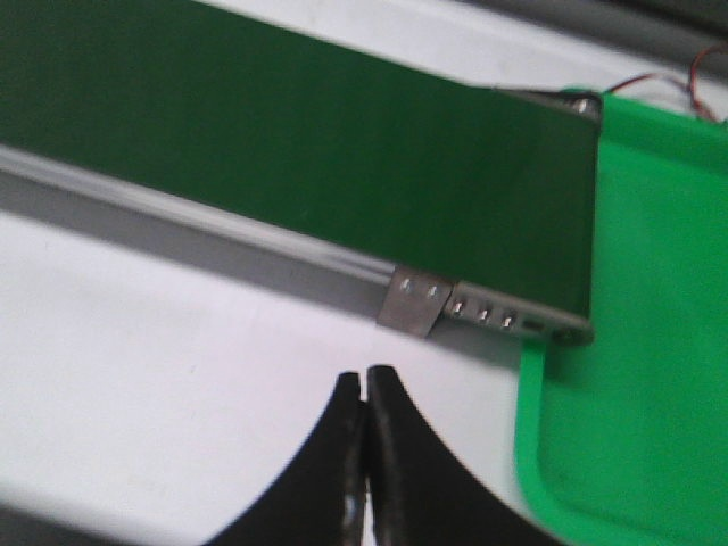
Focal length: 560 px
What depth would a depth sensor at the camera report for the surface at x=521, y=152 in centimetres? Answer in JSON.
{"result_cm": 35.8}
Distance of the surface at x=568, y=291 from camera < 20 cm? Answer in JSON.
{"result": false}
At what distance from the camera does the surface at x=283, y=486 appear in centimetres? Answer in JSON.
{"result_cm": 7.3}
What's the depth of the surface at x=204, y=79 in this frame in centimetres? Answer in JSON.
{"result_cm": 35.0}
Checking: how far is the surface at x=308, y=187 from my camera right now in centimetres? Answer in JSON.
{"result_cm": 32.2}
